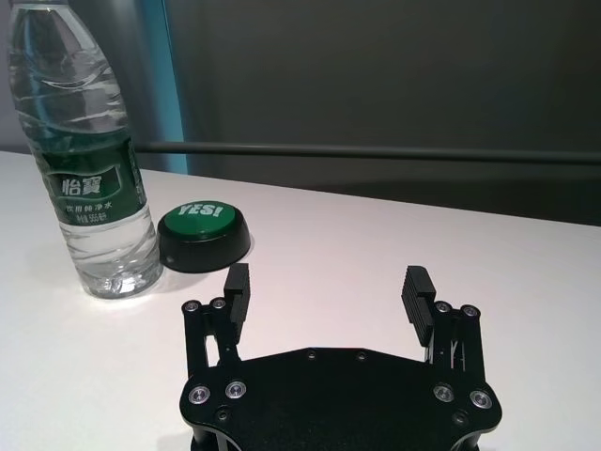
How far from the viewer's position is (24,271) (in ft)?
1.055

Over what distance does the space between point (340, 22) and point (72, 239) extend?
0.730 meters

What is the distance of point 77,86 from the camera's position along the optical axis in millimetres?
217

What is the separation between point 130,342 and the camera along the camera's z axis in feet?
0.827

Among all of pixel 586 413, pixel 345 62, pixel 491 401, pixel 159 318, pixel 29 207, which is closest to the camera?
pixel 491 401

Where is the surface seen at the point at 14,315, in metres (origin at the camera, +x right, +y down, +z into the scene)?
(-0.215, 0.064, 0.274)

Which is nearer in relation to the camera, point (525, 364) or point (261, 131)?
point (525, 364)

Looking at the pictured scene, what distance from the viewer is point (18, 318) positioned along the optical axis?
0.271 metres

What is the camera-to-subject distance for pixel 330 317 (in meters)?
0.275

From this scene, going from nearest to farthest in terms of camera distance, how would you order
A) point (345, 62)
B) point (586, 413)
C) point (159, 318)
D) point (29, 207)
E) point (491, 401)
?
point (491, 401) → point (586, 413) → point (159, 318) → point (29, 207) → point (345, 62)

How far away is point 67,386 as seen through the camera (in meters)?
0.221

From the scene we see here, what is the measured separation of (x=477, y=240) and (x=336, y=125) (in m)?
0.596

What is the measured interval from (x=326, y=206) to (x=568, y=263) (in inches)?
9.59

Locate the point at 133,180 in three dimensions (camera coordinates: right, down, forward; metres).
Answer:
(-0.123, -0.035, 0.268)

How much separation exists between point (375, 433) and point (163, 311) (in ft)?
0.736

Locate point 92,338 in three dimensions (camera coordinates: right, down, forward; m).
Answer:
(-0.146, 0.076, 0.255)

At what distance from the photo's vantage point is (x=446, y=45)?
0.766 meters

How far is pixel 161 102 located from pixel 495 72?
0.787 m

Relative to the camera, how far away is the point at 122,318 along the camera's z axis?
27.1 cm

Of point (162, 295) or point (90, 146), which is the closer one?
point (90, 146)

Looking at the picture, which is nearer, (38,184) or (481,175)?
(38,184)

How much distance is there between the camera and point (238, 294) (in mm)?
155

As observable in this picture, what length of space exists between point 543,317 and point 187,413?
27.6 cm
